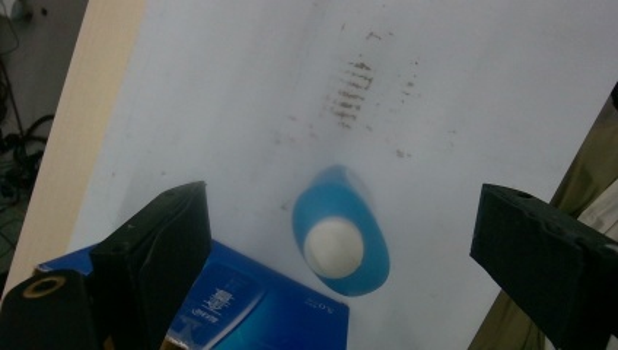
What depth does the camera see the blue bottle seen at (x=340, y=235) at? In metres, please.
Answer: around 0.172 m
For the blue box seen at (x=255, y=309) and pixel (x=429, y=85), whose distance to the camera is larger?
Answer: pixel (x=429, y=85)
In this picture, how far from the camera is pixel (x=448, y=248)? In metres, please.
Answer: around 0.350 m
What is the depth value of pixel (x=284, y=283)? In metres, please.
Answer: around 0.358 m
Give me the range from the camera to pixel (x=391, y=88). In metres, please.
Answer: around 0.343 m
please estimate depth for pixel (x=454, y=60)
In metres, please.
Answer: around 0.331 m
How far into the scene is pixel (x=279, y=270), counting from the camera? In metres, please.
Answer: around 0.378 m
What's the depth to pixel (x=112, y=136)? In metres, please.
Answer: around 0.394 m
